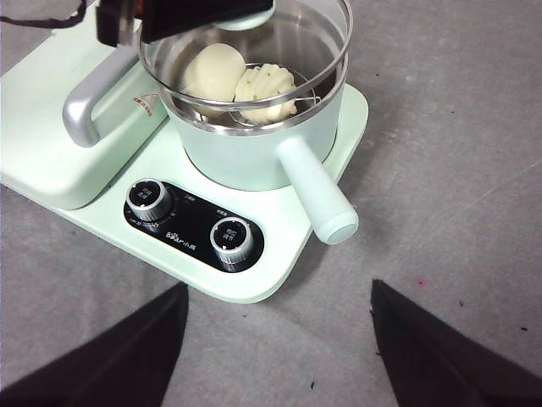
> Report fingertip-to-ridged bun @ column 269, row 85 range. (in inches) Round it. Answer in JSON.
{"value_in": 9}
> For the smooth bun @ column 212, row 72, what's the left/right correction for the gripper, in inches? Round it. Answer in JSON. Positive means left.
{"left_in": 2}
